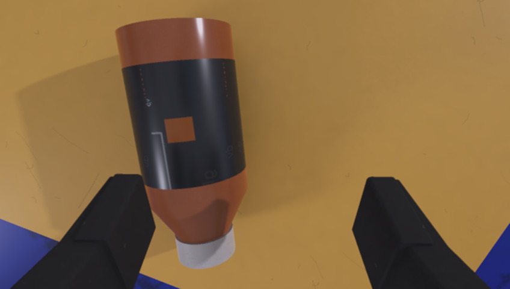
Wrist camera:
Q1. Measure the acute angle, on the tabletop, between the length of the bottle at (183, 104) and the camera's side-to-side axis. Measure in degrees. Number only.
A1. 85

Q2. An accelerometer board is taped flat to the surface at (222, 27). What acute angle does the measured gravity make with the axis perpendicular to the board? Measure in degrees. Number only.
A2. 63

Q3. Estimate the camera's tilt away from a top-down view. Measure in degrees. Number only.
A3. 12

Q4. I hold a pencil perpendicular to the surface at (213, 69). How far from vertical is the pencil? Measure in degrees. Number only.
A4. 42

